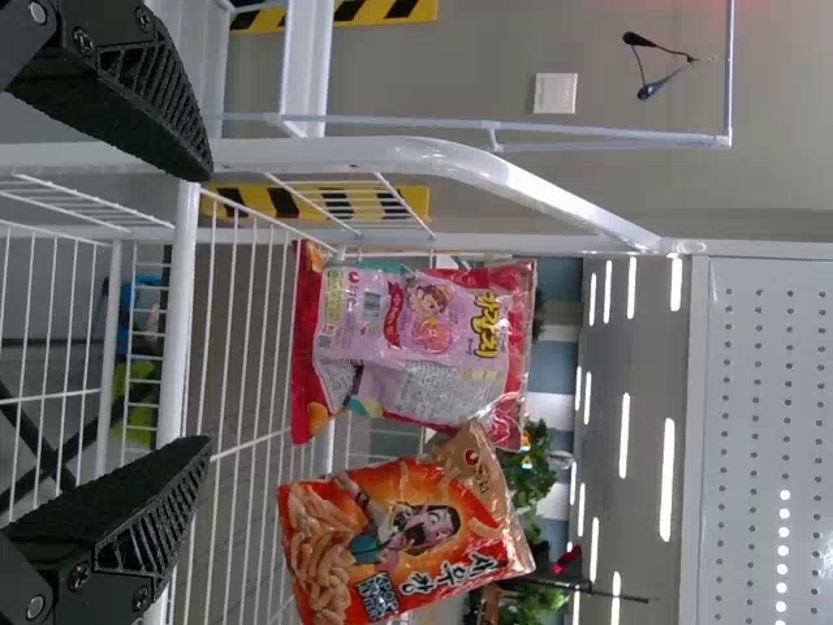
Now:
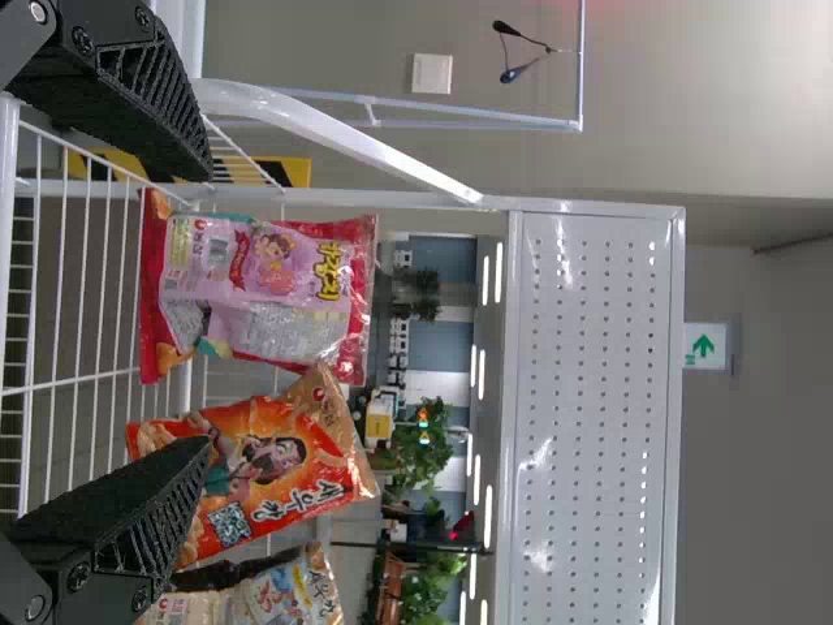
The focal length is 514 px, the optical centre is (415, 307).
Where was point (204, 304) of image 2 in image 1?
[359, 362]
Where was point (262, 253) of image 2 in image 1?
[417, 307]
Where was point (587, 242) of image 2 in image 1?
[794, 292]
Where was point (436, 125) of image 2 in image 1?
[562, 147]
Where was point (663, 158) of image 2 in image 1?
[830, 171]
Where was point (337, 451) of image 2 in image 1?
[492, 521]
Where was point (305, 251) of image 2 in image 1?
[461, 304]
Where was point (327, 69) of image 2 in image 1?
[446, 95]
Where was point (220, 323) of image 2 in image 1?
[372, 382]
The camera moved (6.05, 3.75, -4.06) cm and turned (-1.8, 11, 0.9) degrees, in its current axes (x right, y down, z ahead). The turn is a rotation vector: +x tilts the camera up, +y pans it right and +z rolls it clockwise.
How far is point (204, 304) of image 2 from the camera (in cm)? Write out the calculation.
Same point in image 1: (359, 362)
Lens distortion: small
With the camera's turn undone = (359, 362) rotated by (1.8, -11, -0.9) degrees = (257, 349)
Parallax in x = 257 - 204 = 53 px
Pixels from centre = 257 - 415 = -158 px
Depth = (focal length × move right - pixels from centre × move ahead) / parallax = (514 × 6.05 - (-158) × (-4.06)) / 53 = (3109.7 - 641.48) / 53 = 2468.22 / 53 = 46.6 cm
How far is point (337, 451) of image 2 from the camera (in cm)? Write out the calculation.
Same point in image 1: (492, 521)
Lens distortion: small
With the camera's turn undone = (492, 521) rotated by (1.8, -11, -0.9) degrees = (396, 500)
Parallax in x = 396 - 337 = 59 px
Pixels from centre = 396 - 415 = -19 px
Depth = (focal length × move right - pixels from centre × move ahead) / parallax = (514 × 6.05 - (-19) × (-4.06)) / 59 = (3109.7 - 77.14) / 59 = 3032.56 / 59 = 51.4 cm
